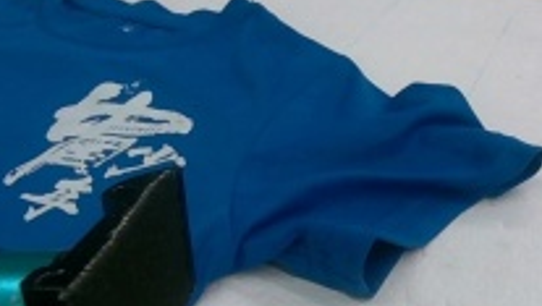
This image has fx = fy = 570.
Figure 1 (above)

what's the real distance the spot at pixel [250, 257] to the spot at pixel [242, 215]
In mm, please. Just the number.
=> 20
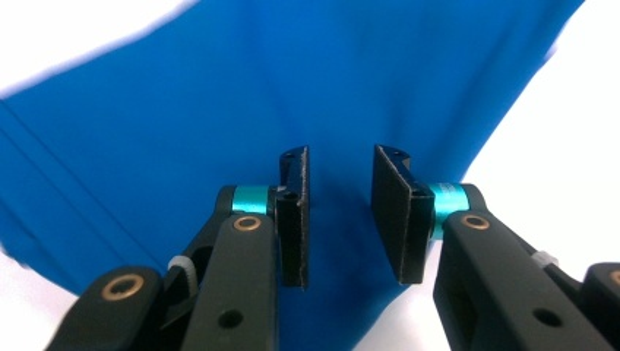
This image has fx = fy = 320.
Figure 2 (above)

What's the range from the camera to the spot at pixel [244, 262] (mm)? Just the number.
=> 62
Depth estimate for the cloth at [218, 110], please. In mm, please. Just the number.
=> 165
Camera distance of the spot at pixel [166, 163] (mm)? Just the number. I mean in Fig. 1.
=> 227
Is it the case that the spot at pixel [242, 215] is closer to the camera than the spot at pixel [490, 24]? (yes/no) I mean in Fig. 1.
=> Yes
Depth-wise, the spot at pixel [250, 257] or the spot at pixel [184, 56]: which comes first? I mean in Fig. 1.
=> spot at pixel [250, 257]
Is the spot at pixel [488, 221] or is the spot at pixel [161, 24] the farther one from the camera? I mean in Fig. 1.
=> spot at pixel [161, 24]
